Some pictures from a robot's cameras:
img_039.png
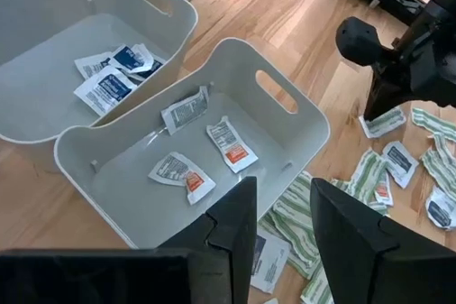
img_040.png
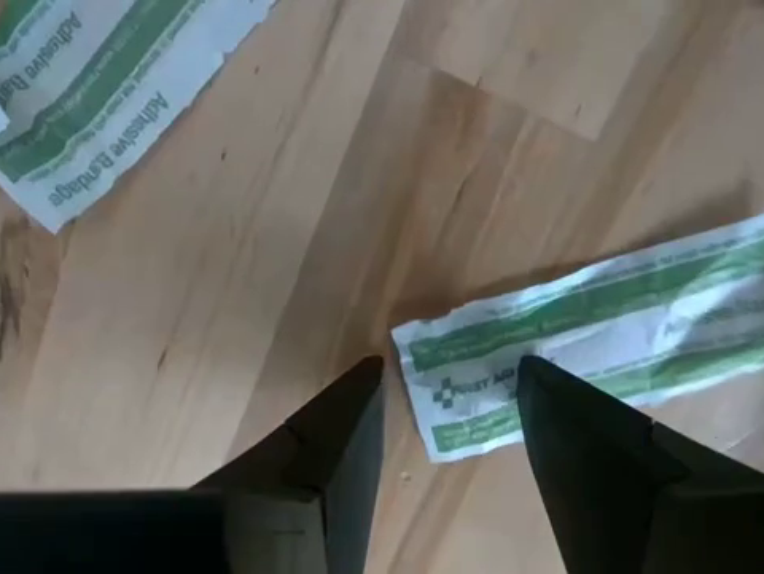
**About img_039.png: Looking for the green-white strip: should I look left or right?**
right

